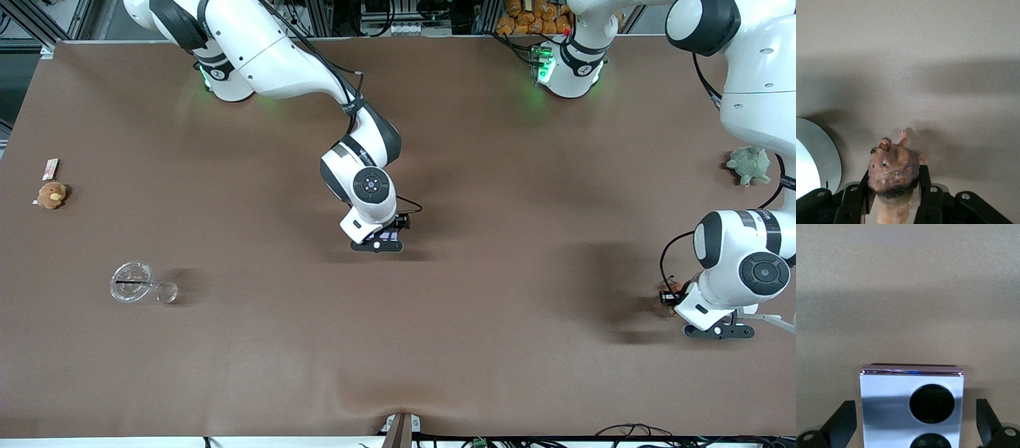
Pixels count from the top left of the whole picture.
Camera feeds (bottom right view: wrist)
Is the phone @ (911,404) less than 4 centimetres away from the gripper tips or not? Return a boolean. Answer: true
